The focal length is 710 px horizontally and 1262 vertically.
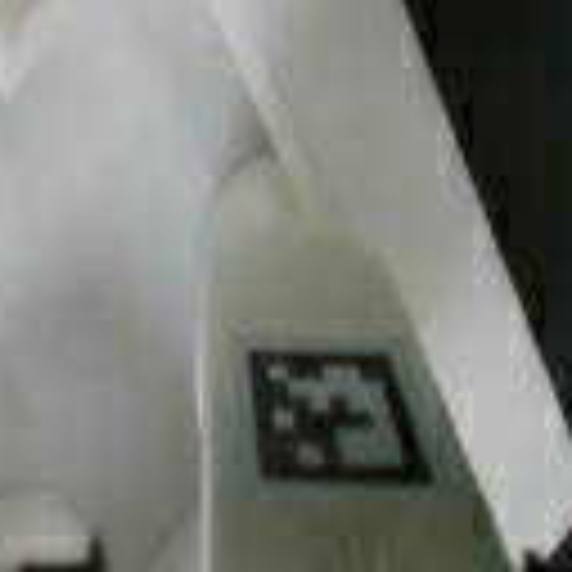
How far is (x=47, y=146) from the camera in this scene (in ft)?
0.461

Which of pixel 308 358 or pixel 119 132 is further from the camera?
pixel 119 132

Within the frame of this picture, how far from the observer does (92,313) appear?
14.9 cm

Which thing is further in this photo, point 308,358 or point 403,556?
point 308,358

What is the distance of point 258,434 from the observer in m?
0.086

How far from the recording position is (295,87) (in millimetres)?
117

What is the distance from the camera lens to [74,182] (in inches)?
5.62

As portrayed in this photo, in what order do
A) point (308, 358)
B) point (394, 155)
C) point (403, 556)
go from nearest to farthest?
point (403, 556), point (308, 358), point (394, 155)

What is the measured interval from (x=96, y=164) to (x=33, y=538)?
1.82 inches

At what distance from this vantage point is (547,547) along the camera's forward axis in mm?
140

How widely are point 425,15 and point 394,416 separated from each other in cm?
6.8

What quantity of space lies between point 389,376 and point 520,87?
0.229 ft

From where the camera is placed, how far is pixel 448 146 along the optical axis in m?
0.121

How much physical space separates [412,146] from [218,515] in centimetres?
5.9

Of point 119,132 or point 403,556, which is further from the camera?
point 119,132

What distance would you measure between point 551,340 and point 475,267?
0.048m

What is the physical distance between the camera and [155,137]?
0.143 metres

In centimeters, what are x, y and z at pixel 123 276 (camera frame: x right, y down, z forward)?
(-3.4, -0.1, 14.8)

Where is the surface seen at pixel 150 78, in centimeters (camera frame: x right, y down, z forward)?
(-2.7, -2.3, 14.0)

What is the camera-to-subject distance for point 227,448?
0.275 feet

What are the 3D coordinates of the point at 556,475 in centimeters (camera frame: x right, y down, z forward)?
(5.1, 2.0, 13.7)

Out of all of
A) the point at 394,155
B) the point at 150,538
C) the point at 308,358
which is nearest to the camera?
the point at 308,358

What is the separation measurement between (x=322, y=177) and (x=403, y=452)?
0.040 m
